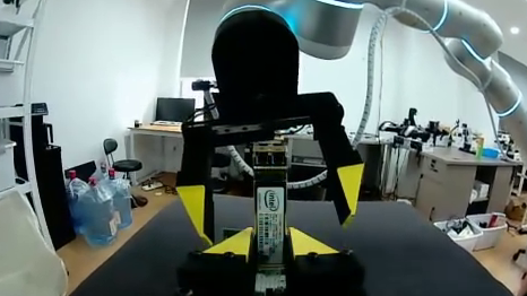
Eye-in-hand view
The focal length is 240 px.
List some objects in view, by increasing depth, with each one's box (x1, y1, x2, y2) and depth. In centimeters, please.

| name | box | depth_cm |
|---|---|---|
| clear plastic water bottle | [79, 177, 119, 246] | 131.6 |
| clear plastic water bottle | [67, 169, 89, 234] | 132.3 |
| clear plastic water bottle | [109, 168, 132, 229] | 157.6 |
| black stool | [103, 138, 148, 207] | 197.5 |
| black computer monitor | [155, 97, 196, 122] | 308.3 |
| white desk | [128, 124, 183, 179] | 317.1 |

